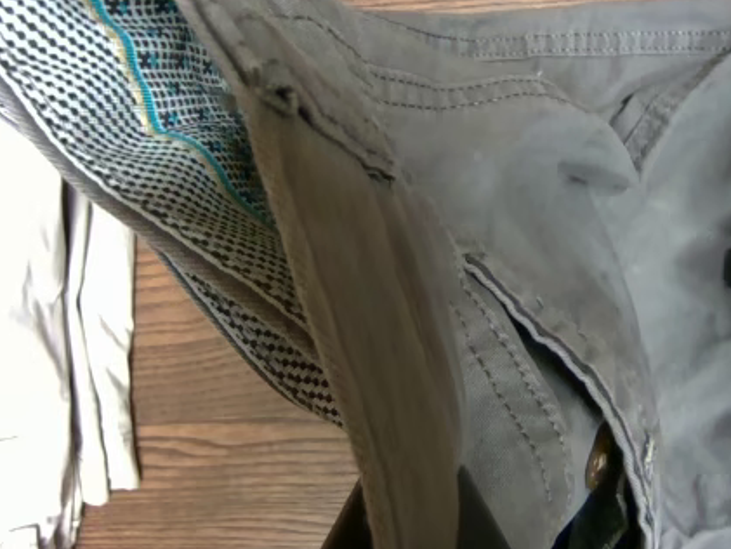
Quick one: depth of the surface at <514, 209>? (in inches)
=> The distance between the lens and the surface at <514, 209> is 8.9 inches.
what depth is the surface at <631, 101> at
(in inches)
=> The distance from the camera to the surface at <631, 101> is 9.7 inches.
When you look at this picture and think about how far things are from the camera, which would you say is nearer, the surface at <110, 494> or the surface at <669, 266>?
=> Measured from the camera, the closer of the surface at <110, 494> and the surface at <669, 266> is the surface at <669, 266>.
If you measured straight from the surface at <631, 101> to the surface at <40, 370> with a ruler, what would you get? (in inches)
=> Straight-line distance, the surface at <631, 101> to the surface at <40, 370>: 11.2 inches.
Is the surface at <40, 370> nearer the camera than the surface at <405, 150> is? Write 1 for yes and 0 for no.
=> 0
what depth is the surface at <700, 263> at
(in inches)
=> From the lens, the surface at <700, 263> is about 9.8 inches away.
